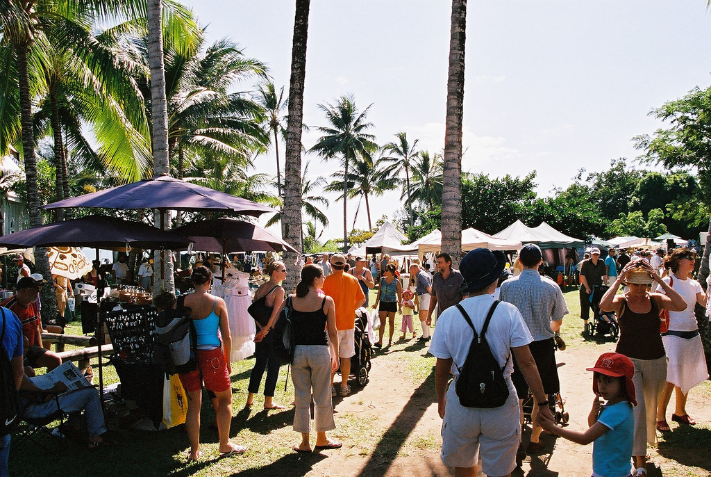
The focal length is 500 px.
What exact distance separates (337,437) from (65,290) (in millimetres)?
11847

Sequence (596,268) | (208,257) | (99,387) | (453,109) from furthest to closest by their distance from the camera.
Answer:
(208,257) > (596,268) > (453,109) > (99,387)

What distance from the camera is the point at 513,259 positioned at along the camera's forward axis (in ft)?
93.0

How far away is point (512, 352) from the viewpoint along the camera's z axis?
3.24m

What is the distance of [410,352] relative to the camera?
10328mm

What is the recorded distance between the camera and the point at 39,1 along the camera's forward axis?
13133 mm

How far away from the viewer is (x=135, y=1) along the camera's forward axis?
12438 mm

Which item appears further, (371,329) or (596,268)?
(596,268)

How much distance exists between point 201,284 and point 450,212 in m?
4.86

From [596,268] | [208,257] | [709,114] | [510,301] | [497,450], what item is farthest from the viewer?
[709,114]

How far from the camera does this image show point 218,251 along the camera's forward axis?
8359 mm

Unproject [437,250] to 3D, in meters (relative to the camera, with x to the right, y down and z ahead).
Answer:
(3.34, 0.49, 20.30)

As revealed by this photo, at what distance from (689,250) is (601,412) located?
2.99m

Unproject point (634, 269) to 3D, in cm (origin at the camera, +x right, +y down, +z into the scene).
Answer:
(240, 27, 430)

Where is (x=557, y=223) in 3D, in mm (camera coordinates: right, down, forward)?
(11905, -881, 29547)

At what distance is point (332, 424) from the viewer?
17.2 feet

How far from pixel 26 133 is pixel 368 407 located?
40.4 feet

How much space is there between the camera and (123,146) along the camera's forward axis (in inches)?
538

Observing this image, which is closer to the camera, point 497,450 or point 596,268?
point 497,450

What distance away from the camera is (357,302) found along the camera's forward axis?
7.52 m

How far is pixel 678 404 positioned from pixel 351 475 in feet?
12.4

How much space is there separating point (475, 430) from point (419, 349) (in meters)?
7.71

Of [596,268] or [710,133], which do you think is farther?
[710,133]
